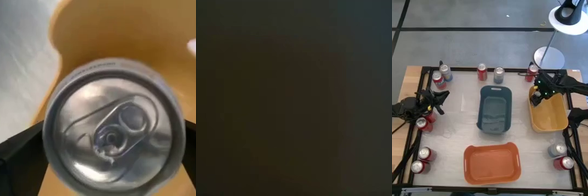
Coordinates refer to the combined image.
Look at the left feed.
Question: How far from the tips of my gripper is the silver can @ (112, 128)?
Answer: 0.038 m

